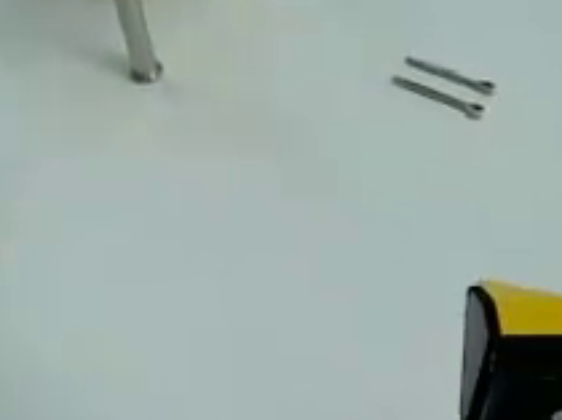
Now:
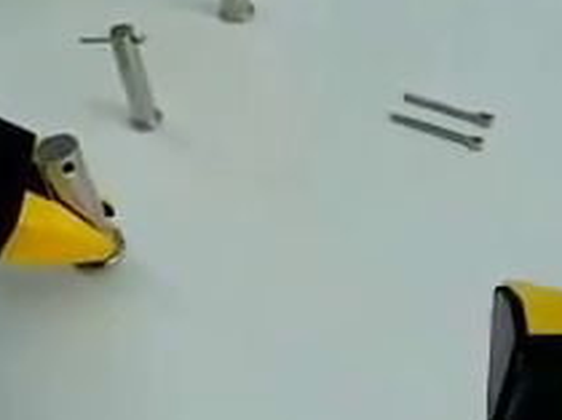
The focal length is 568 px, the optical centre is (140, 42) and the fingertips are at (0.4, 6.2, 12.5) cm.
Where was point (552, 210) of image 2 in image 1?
[548, 186]
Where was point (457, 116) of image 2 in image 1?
[459, 82]
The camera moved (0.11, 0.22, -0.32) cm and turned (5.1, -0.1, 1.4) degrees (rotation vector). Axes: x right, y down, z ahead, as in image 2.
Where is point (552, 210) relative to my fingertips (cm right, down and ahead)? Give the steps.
Same point in image 1: (548, 186)
Lens distortion: too large to triangulate
Estimated depth: about 19.8 cm
Right of the camera: about 18.5 cm
Down from the camera: about 7.6 cm
Offset = (right, down, depth) - fingertips = (18.5, 7.6, 19.8) - (0.4, 6.2, 12.5) = (18.1, 1.4, 7.3) cm
Would the fingertips close on that exact spot? no
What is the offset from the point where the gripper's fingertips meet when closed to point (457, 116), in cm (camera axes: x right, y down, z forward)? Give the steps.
Same point in image 1: (459, 82)
Lens distortion: too large to triangulate
Estimated depth: about 26.5 cm
Right of the camera: about 16.7 cm
Down from the camera: about 3.9 cm
Offset = (right, down, depth) - fingertips = (16.7, 3.9, 26.5) - (0.4, 6.2, 12.5) = (16.3, -2.3, 14.0) cm
Would the fingertips close on that exact spot? no
